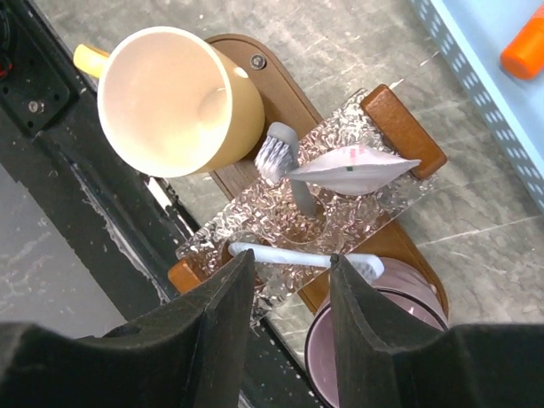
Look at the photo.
| L/R of the mauve mug near 401,283 w.r.t. gripper | Right |
| the orange tube near 524,61 left or right of hand | Right |
| the grey toothbrush near 275,161 side-to-side offset relative to the gripper | 0.4 centimetres left |
| forward fingertip travel left to the grey toothbrush near 275,161 | 1.3 centimetres |
